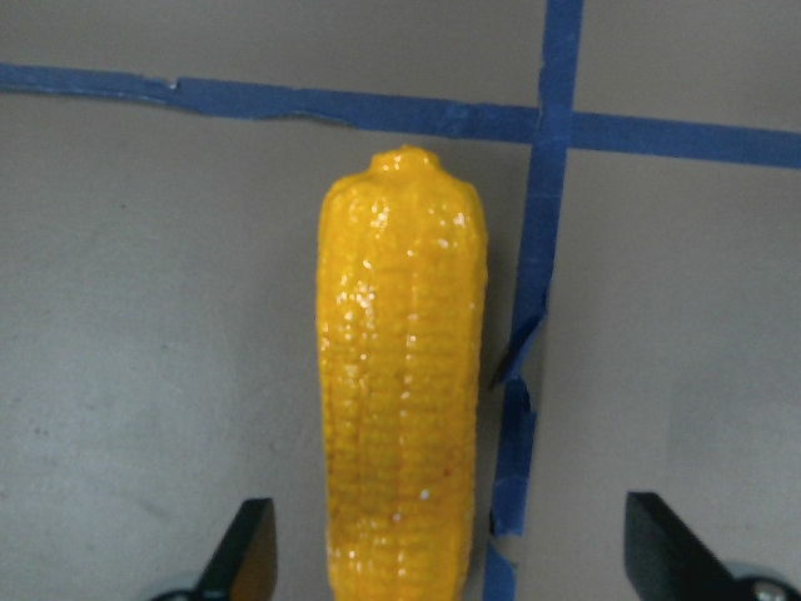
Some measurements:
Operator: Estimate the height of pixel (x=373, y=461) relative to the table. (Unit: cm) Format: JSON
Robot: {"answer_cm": 3.9}
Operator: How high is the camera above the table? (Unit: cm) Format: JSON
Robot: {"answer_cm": 16.5}
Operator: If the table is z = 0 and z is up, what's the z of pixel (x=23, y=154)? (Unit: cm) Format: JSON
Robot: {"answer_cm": 0.0}
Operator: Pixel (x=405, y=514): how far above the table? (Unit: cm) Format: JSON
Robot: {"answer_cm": 3.9}
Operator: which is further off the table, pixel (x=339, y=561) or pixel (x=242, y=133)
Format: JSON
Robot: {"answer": "pixel (x=339, y=561)"}
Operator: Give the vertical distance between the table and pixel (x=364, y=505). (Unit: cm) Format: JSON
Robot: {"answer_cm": 3.9}
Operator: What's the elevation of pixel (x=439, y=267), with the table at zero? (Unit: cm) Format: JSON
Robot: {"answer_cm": 3.9}
